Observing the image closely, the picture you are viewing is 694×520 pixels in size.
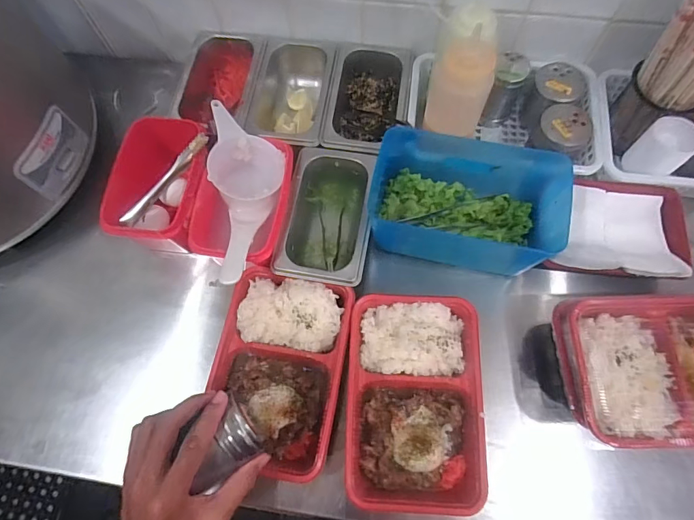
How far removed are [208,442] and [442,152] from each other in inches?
16.23

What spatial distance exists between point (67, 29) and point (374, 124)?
0.505 meters

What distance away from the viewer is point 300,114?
0.619 metres

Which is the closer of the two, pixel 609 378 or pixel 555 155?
pixel 609 378

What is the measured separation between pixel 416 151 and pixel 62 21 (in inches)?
22.70

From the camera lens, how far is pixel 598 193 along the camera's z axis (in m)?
0.564

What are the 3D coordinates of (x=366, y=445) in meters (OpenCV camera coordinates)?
(0.021, 0.199, 0.462)

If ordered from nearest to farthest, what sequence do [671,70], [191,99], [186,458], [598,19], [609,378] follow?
[186,458] < [609,378] < [671,70] < [598,19] < [191,99]

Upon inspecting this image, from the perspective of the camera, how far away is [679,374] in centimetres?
41.1

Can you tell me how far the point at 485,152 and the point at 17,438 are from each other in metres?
0.650

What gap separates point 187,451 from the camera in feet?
1.133

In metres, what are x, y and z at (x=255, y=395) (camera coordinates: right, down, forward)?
(-0.103, 0.152, 0.482)

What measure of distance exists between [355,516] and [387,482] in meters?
0.058

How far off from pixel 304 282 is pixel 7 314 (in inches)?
15.60

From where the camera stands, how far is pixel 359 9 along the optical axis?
1.849 ft

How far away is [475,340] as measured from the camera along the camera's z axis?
478mm

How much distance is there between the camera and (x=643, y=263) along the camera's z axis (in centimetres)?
50.1

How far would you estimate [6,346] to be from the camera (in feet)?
1.803

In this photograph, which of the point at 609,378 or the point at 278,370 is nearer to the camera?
the point at 609,378

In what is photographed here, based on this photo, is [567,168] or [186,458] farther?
[567,168]

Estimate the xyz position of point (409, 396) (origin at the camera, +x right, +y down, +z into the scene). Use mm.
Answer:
(70, 152, 478)

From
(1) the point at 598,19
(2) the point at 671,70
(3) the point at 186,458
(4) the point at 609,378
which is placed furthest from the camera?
(1) the point at 598,19

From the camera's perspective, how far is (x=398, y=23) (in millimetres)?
573
